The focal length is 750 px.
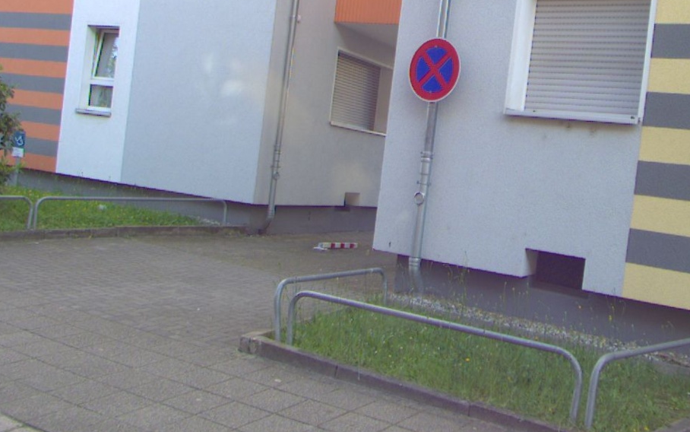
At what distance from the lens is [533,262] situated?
677cm

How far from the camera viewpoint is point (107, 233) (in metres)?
10.5

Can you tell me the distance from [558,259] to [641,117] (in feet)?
4.92

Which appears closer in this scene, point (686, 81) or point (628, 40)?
point (686, 81)

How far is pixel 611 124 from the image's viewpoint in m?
6.14

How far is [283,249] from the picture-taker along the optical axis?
11.3 metres

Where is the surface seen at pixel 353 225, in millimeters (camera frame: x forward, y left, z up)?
(15096, -210, -179)

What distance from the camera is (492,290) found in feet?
23.1

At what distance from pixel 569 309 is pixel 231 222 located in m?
7.19

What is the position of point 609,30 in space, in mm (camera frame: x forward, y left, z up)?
(6503, -2402, 1616)

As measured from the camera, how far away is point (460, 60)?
6.86 m

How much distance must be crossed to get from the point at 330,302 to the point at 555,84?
3000 millimetres

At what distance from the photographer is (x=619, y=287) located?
6113 mm

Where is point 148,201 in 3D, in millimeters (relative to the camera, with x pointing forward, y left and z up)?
(13415, 3308, 242)

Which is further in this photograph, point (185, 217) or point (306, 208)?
point (306, 208)

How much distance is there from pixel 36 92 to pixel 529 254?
11318 millimetres

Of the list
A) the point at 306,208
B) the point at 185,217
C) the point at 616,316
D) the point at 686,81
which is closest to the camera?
the point at 686,81

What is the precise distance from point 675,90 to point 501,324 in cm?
243

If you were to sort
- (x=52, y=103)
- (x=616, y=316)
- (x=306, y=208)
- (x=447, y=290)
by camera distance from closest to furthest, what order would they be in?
(x=616, y=316), (x=447, y=290), (x=306, y=208), (x=52, y=103)

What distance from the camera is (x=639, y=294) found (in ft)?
19.7

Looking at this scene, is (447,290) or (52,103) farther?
(52,103)

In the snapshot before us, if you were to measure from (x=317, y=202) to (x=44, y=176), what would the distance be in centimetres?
536

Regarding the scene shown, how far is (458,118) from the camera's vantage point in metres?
7.07
